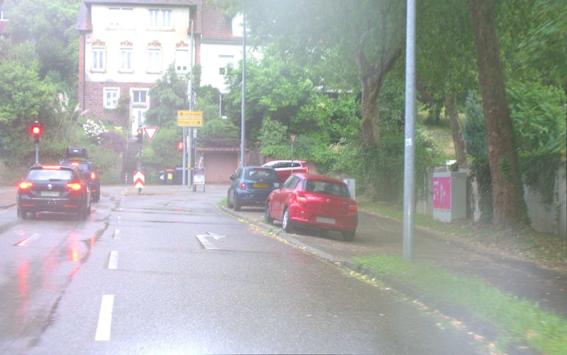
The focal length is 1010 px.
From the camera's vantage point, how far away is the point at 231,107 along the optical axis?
7860 cm

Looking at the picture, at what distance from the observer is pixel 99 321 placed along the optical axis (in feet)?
32.3

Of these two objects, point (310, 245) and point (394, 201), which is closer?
point (310, 245)

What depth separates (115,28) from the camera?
7733cm

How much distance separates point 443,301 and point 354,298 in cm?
124

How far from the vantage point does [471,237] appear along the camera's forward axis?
26.3 m

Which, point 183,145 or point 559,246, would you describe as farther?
point 183,145

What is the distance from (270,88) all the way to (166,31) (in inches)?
439

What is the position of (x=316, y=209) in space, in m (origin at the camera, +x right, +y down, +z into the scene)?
(0.81, 0.82, 23.78)

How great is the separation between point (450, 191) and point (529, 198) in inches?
307

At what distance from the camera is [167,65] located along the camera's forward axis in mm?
77967

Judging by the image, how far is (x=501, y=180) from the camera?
2502cm

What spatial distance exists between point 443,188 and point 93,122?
48.2m

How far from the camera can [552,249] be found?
23.1 metres

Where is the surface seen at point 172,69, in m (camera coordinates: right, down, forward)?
(-8.39, -7.97, 77.84)

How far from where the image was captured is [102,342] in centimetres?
869

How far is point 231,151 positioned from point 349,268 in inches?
2124

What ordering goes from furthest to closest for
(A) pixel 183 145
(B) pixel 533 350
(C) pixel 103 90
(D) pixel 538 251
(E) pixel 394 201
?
(C) pixel 103 90 → (A) pixel 183 145 → (E) pixel 394 201 → (D) pixel 538 251 → (B) pixel 533 350

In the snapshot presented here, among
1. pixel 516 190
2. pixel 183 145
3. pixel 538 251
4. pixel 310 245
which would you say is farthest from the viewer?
pixel 183 145

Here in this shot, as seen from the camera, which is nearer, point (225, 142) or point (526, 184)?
point (526, 184)

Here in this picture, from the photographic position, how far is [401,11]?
34.8 metres

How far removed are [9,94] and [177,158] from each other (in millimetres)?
12138

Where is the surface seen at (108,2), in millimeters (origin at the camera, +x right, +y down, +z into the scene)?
(-13188, -12930, 77142)
